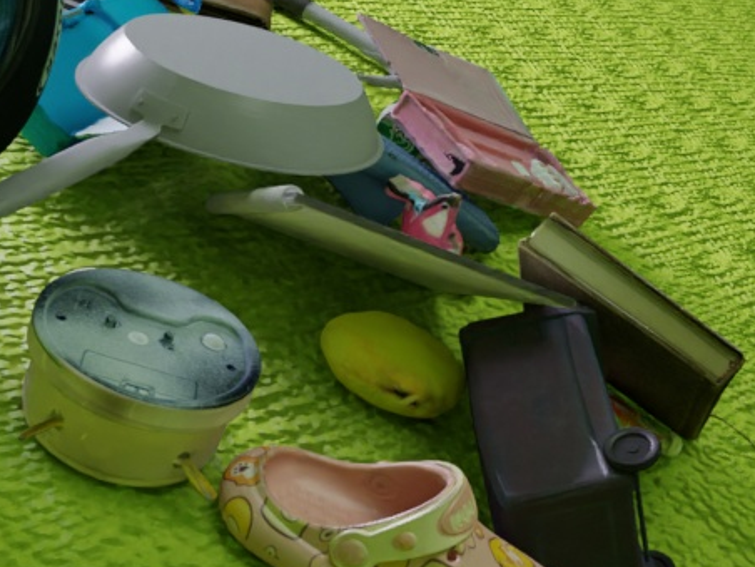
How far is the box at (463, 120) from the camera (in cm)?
126.0
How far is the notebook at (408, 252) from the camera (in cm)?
95.0
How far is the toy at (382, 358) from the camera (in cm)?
93.2
